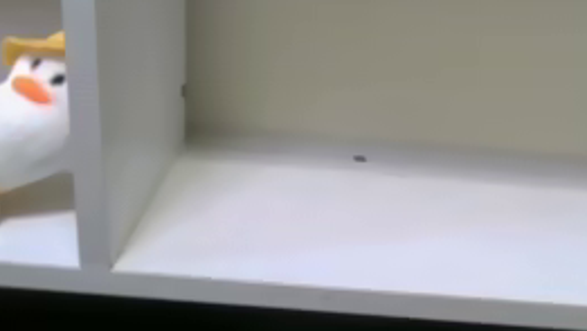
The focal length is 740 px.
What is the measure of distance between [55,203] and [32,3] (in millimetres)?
157

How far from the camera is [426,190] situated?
1.468 ft

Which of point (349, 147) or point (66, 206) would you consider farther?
point (349, 147)

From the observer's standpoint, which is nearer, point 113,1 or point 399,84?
point 113,1

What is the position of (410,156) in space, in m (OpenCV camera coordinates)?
(0.079, -0.005, 0.498)

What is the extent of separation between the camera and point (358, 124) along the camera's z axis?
52.1 centimetres

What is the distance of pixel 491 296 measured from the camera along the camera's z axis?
0.338m

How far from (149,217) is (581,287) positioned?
226mm

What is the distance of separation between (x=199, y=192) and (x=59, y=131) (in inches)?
3.40

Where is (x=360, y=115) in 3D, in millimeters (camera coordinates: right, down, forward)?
(48, -33, 519)

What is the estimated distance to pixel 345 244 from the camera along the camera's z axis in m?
0.379

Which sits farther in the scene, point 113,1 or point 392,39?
point 392,39

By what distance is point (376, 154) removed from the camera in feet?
1.639

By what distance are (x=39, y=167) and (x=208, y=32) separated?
0.171 metres

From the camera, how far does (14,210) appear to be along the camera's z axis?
15.64 inches

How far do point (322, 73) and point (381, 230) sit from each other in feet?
0.500

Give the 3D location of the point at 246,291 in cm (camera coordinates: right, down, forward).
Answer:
(-2.2, 6.0, 34.3)

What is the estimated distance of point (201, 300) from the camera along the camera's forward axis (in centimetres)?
34.5

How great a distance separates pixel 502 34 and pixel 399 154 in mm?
103

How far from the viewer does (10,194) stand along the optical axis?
1.359 ft

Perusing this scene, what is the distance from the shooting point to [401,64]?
0.505 metres
